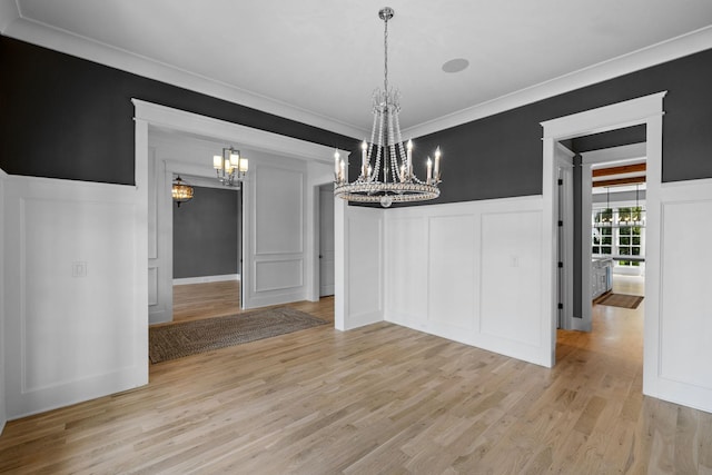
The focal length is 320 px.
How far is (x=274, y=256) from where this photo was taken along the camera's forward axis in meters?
6.59

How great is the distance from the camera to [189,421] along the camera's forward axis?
244 cm

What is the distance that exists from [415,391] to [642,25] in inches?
136

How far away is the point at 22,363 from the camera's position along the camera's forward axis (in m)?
2.46

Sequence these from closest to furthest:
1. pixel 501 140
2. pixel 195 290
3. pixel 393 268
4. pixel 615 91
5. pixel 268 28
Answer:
pixel 268 28
pixel 615 91
pixel 501 140
pixel 393 268
pixel 195 290

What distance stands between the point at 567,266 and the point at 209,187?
9.14 m

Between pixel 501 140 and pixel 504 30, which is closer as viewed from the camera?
pixel 504 30

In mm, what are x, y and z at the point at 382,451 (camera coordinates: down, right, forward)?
(1395, 171, 2104)

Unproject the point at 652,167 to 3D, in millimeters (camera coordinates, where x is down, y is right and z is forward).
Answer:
(-611, 2584, 2807)

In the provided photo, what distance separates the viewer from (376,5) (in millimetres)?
2248

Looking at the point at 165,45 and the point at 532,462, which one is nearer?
the point at 532,462

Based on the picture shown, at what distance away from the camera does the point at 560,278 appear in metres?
4.90

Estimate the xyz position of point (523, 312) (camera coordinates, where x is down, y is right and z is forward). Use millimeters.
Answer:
(841, 1889, 3633)

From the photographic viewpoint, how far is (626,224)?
11.1 metres

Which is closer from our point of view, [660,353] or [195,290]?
[660,353]

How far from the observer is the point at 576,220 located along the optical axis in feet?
16.1

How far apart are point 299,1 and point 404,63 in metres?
1.16

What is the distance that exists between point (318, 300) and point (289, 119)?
4043mm

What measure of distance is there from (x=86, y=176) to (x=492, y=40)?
3599 millimetres

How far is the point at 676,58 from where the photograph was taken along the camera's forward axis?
107 inches

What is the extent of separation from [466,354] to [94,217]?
13.2ft

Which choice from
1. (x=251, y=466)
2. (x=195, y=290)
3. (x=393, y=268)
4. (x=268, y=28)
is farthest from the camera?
(x=195, y=290)

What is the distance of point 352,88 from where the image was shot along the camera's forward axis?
3527 mm
